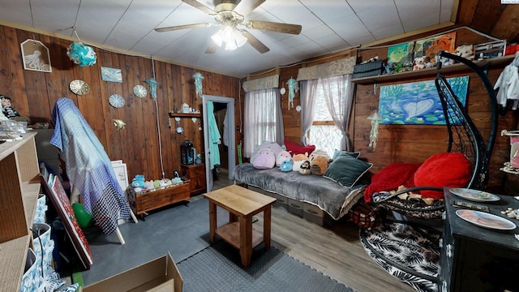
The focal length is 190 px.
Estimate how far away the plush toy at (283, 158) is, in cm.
347.5
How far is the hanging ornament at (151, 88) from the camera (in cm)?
313.9
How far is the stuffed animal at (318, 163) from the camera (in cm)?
296.8
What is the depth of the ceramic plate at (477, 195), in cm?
127.7
